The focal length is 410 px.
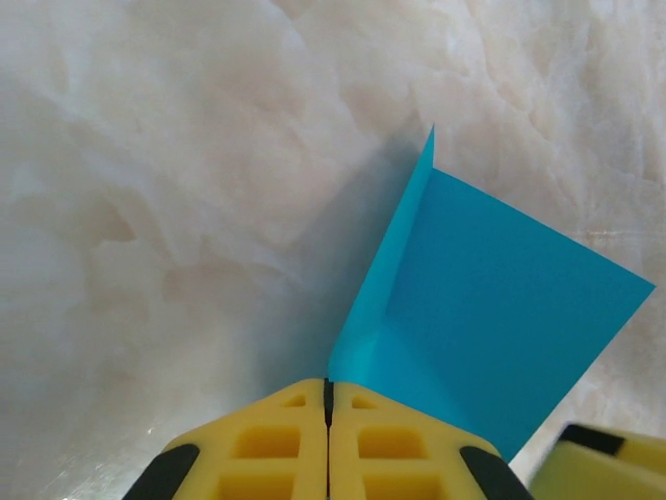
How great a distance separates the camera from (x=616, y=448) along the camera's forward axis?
0.411 feet

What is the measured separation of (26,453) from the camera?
0.09 meters

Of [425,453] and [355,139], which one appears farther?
[355,139]

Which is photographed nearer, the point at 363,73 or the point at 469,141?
the point at 363,73

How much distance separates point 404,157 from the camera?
0.478 feet

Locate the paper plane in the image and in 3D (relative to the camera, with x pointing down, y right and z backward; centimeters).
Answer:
[490,323], at (2.5, 6.0, -14.9)

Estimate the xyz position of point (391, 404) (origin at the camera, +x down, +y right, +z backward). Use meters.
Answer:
(0.029, 0.013, -0.079)

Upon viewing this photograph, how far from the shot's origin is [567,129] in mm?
202

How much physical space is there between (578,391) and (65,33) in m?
0.26

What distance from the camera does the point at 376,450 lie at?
73 mm

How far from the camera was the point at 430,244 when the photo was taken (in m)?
0.15

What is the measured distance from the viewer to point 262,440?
73 mm

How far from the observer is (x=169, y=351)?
0.347ft

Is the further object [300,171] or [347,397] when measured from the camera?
[300,171]

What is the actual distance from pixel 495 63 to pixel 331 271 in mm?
117

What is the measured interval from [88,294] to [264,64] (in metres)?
0.08

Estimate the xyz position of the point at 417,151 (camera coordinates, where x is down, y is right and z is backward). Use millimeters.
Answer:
(-37, 33, -149)

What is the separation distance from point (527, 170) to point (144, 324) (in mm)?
170
